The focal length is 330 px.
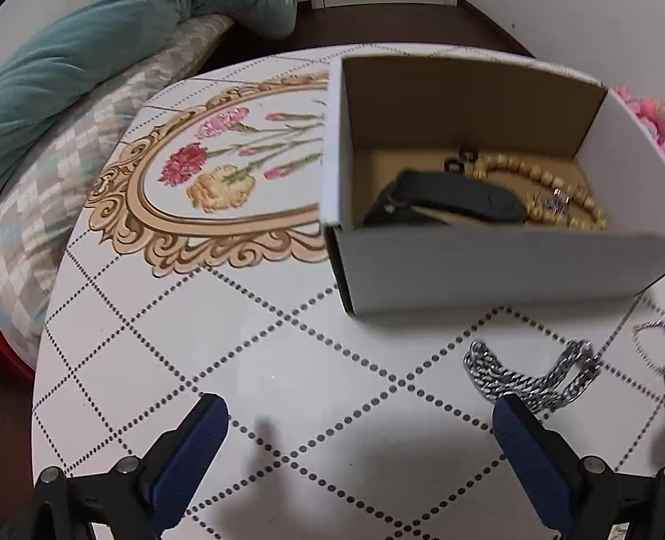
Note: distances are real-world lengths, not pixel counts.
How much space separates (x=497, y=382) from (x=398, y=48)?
330 mm

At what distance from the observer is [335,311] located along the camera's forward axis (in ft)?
0.505

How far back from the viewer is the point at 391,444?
0.399 ft

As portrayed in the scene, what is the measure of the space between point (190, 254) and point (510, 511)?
0.715 ft

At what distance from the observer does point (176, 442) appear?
7.7 cm

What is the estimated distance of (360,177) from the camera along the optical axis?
189mm

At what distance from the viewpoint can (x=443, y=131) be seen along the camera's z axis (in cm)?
18.3

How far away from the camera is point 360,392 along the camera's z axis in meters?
0.134

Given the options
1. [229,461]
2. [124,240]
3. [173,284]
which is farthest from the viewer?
[124,240]

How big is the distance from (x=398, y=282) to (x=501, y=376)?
0.067m

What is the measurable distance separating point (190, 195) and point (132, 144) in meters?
0.139

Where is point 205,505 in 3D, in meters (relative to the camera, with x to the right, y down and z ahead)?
(-0.064, 0.109, 0.115)

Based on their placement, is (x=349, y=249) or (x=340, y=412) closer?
(x=349, y=249)

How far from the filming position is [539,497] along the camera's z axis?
5.8cm

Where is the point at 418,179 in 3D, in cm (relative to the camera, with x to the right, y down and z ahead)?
(3.4, -3.7, 12.5)

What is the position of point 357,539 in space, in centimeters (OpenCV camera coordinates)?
(0.8, 11.4, 10.2)

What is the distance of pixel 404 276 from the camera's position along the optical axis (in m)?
0.116

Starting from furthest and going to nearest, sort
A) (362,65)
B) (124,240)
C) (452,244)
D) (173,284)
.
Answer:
(124,240) → (173,284) → (362,65) → (452,244)

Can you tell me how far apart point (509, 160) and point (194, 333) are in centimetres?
21.4

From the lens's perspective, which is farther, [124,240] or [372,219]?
[124,240]

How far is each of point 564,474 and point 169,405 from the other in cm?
16.9

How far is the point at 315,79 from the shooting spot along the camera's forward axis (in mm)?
261

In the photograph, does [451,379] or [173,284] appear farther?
[173,284]
